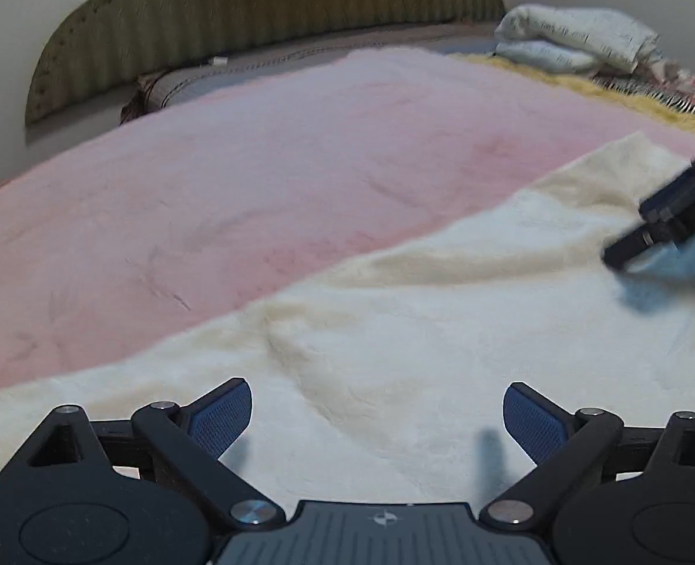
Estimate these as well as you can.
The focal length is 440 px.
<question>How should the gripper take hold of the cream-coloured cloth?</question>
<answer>It should gently pinch a raised fold or an edge of the cloth and lift slowly so it doesn't slip or snag.</answer>
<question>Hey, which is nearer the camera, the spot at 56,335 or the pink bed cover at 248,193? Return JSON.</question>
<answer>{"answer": "spot at 56,335"}</answer>
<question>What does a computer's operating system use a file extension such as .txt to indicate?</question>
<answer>The type of file</answer>
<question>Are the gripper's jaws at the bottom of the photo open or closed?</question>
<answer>The jaws are open, with nothing between them.</answer>
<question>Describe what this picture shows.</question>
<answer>A gripper with dark jaws and blue pads is held over a bed with pink and cream covers, with a curved headboard behind it and another dark device partly in view at the right.</answer>
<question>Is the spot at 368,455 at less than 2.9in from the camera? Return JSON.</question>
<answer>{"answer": false}</answer>
